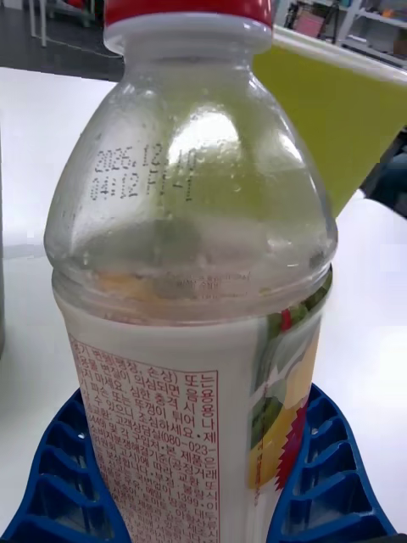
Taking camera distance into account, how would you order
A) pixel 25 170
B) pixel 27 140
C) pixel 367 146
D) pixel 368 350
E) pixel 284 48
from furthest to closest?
pixel 27 140, pixel 25 170, pixel 368 350, pixel 367 146, pixel 284 48

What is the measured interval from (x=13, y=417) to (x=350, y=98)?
0.907 ft

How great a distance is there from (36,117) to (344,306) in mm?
576

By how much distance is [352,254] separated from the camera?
0.49m

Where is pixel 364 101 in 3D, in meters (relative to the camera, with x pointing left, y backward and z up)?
(-0.085, -0.174, 0.091)

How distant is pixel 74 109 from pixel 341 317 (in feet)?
2.01

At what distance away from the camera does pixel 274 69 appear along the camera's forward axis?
0.542 ft

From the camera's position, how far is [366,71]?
6.41 inches

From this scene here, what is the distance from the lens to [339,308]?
386mm

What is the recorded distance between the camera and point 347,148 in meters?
0.20

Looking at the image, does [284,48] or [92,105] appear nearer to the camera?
[284,48]

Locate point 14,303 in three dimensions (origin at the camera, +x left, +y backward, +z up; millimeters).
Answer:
(160, -282, -26)

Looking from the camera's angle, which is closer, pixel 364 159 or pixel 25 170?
pixel 364 159

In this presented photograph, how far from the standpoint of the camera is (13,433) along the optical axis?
0.683 feet

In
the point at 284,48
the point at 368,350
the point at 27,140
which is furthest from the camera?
the point at 27,140

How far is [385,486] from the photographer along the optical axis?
239mm

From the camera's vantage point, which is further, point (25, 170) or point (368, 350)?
point (25, 170)

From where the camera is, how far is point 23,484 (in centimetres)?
18.9

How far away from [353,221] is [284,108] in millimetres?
462

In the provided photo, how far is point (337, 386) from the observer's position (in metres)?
0.30

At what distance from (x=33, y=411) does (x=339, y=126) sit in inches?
10.25

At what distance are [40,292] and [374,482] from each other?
307 mm

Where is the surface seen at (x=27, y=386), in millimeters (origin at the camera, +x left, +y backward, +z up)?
(123, -233, -80)
